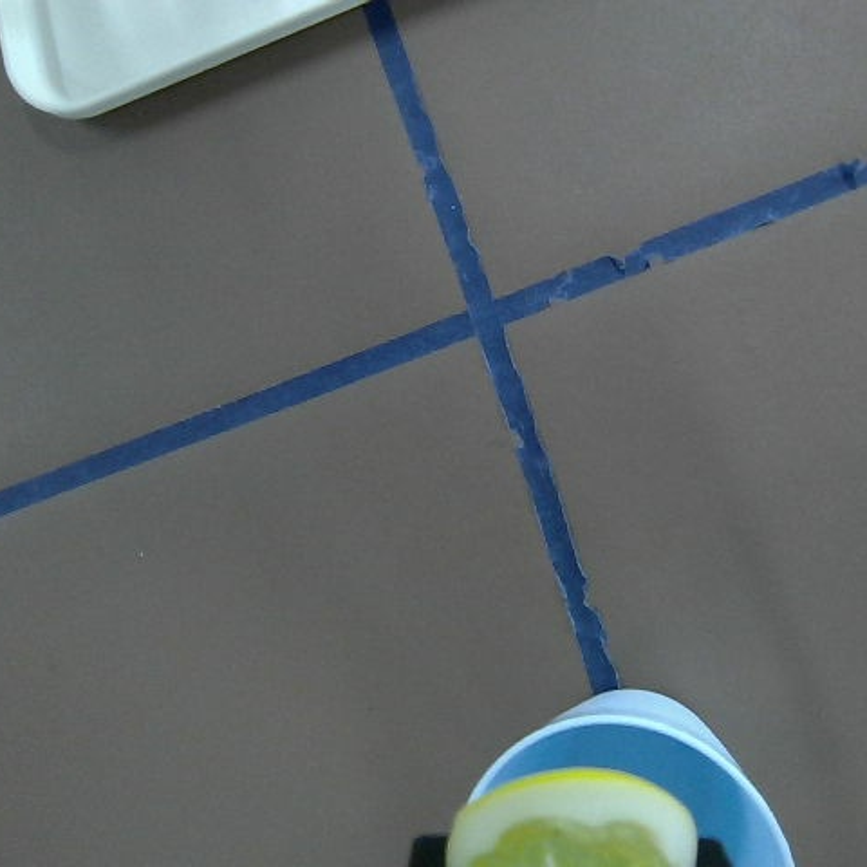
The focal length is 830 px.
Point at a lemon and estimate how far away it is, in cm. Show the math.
Location: (573, 817)
Edges: (456, 817), (690, 817)
Apparent size = 690 - 456 = 234 px
Actual size ~ 3.8 cm
Distance from the camera = focal length * actual size / apparent size = 830 * 3.8 / 234 = 13.5 cm
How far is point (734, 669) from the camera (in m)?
0.264
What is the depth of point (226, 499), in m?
0.307
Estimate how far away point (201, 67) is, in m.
0.323
